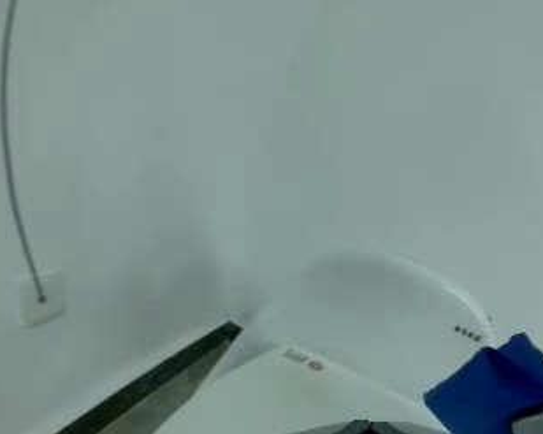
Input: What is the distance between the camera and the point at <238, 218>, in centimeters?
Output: 92.7cm.
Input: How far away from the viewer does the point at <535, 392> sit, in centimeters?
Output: 9.1cm.
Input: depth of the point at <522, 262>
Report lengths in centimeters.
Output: 47.2cm.
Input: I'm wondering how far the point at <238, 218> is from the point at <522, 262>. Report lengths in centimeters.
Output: 86.8cm.
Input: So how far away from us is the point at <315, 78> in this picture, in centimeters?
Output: 78.8cm.
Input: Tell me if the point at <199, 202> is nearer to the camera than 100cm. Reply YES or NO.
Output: YES.
